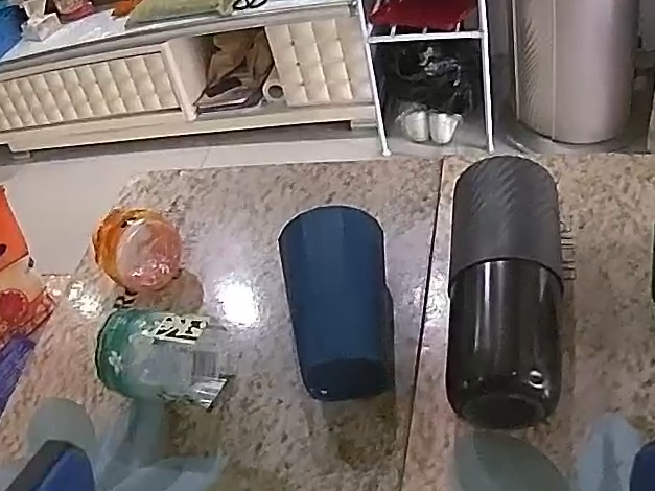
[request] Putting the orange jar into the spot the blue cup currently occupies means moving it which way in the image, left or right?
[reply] right
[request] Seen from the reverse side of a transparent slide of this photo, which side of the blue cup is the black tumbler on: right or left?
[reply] left
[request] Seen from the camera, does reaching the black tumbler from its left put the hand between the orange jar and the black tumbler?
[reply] yes
